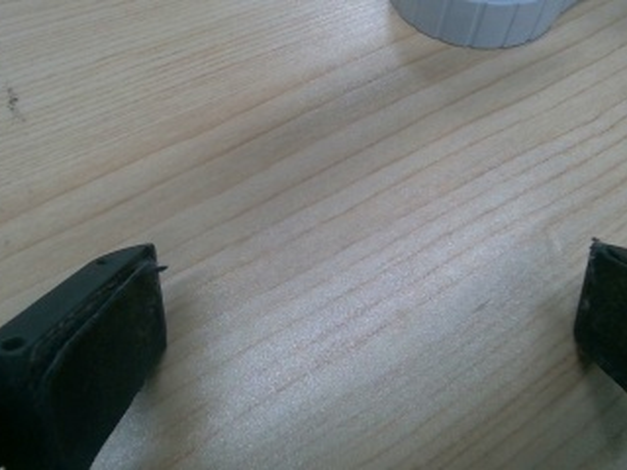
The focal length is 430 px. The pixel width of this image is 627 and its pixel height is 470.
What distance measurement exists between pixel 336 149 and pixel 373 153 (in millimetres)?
10

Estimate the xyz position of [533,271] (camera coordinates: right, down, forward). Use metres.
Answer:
(0.053, 0.009, 0.100)

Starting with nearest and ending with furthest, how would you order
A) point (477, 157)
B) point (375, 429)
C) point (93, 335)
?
1. point (93, 335)
2. point (375, 429)
3. point (477, 157)

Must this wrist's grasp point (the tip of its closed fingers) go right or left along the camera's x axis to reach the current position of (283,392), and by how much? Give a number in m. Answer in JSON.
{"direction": "left", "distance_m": 0.019}

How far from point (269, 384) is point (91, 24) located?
133 millimetres

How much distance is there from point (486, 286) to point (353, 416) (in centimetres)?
4.2

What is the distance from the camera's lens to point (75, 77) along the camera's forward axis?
0.133m

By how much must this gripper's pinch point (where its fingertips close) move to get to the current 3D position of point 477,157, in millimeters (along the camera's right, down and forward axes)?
(32, -29, 2)

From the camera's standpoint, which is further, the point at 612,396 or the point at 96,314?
the point at 612,396

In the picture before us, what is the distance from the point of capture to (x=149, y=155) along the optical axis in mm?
118

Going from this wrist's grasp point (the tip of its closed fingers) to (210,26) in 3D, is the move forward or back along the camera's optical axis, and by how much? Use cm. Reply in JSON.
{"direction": "forward", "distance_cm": 2.9}

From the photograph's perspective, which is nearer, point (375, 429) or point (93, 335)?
point (93, 335)

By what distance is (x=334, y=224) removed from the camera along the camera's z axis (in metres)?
0.107

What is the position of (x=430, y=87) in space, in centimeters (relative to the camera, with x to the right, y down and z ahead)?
(3.5, -4.5, 12.7)

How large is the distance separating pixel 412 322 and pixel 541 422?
0.032 m

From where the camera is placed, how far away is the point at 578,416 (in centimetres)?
8.5

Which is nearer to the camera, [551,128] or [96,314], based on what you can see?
[96,314]

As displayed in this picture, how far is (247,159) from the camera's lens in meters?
0.117

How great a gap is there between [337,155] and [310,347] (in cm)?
5.2

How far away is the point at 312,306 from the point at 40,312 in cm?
5.4

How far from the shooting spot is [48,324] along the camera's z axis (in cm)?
5.8

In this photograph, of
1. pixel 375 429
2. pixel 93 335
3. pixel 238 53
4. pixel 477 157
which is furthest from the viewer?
pixel 238 53

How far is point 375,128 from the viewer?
120 millimetres

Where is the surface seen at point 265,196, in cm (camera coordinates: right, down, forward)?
(-1.2, -1.0, 11.1)

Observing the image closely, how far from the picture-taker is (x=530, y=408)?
86 millimetres

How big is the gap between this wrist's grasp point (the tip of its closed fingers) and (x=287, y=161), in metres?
0.034

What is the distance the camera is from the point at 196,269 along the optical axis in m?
0.103
